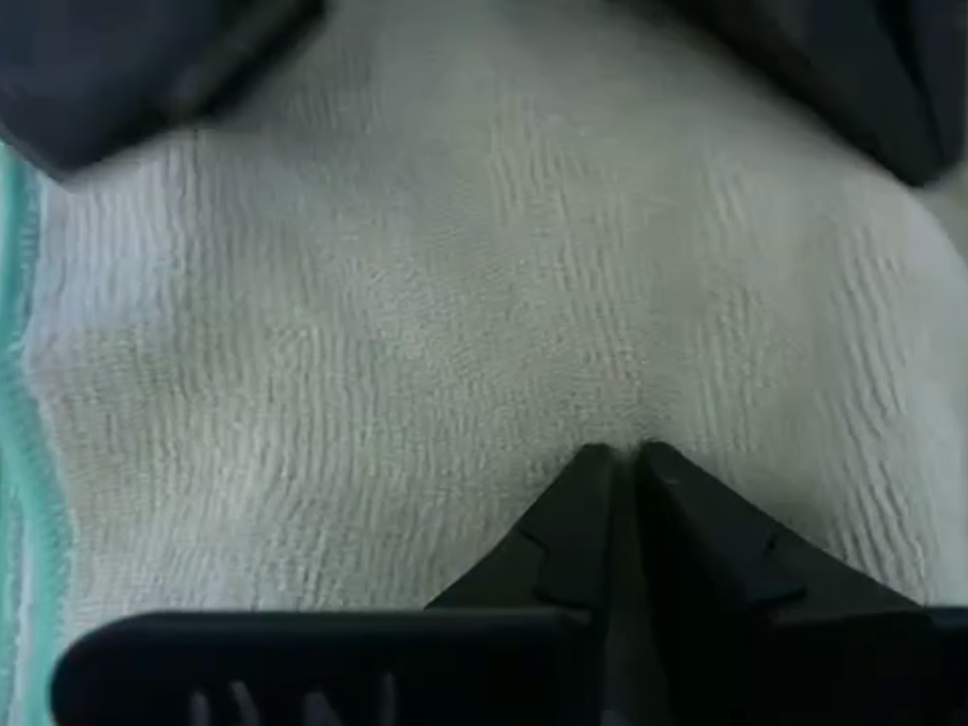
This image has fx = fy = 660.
**Question:** wrist camera vertical offset from the gripper axis to the teal stitched hem at column 3, row 404
**Answer:** Up 1.1 centimeters.

**Question:** What's the approach distance from the fingertips to the teal stitched hem at column 3, row 404?
**Answer:** 0.7 centimeters.

**Question:** Left or right: where is the teal stitched hem at column 3, row 404 relative to the jaws?
**Answer:** Left.

